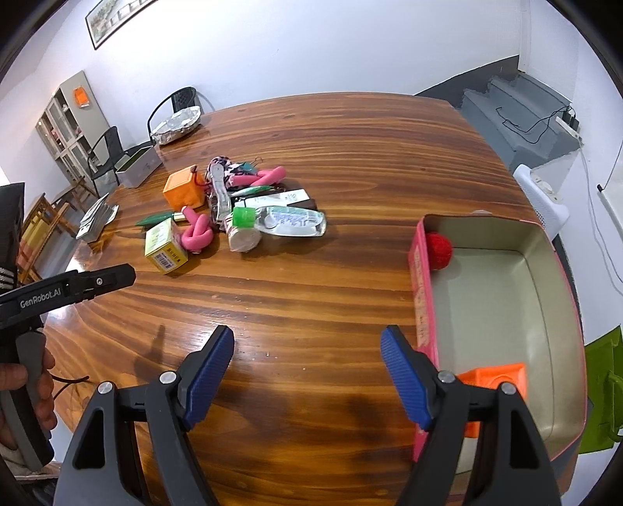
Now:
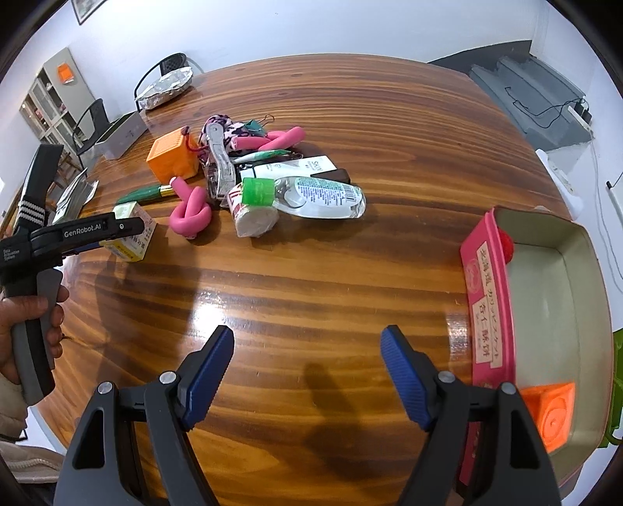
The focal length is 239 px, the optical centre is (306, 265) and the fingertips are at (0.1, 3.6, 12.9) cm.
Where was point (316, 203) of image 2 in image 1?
[286, 225]
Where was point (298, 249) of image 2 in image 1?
[275, 260]
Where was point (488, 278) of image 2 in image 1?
[419, 274]
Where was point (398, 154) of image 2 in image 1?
[364, 183]
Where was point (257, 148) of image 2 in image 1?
[249, 184]
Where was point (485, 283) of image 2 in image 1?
[418, 279]
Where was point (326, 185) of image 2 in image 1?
[293, 211]
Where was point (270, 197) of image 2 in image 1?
[252, 221]
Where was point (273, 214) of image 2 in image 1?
[256, 234]
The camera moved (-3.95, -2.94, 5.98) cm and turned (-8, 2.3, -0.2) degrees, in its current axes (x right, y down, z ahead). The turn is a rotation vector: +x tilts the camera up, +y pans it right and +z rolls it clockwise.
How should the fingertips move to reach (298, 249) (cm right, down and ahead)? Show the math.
Match in image 1: (275, 260)
Lens distortion: small
Without the rotation = (275, 260) rotated by (8, -2.3, 0.2) degrees = (265, 226)
Parallax in x = 265 - 298 = -33 px
Pixels from centre = 265 - 306 = -41 px
Depth = (focal length * move right - pixels from centre * move ahead) / parallax = (239 * (-3.95) - (-41) * 5.98) / (-33) = (-944.05 - (-245.18)) / (-33) = -698.87 / (-33) = 21.2 cm
Right of the camera = (x - centre x) * depth / focal length = (298 - 306) * 21.2 / 239 = -0.7 cm
Down from the camera = (y - centre y) * depth / focal length = (249 - 265) * 21.2 / 239 = -1.4 cm
Offset = (right, down, depth) - fingertips = (-0.7, -1.4, 21.2) - (0.1, 3.6, 12.9) = (-0.8, -5.0, 8.3) cm
Between the fingers? no
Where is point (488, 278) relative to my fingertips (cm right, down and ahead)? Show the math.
Match in image 1: (419, 274)
Lens distortion: too large to triangulate
Estimated depth: about 13.6 cm
Right of the camera: about 13.1 cm
Down from the camera: about 0.9 cm
Offset = (right, down, depth) - fingertips = (13.1, 0.9, 13.6) - (0.1, 3.6, 12.9) = (13.0, -2.7, 0.7) cm
Between the fingers? no
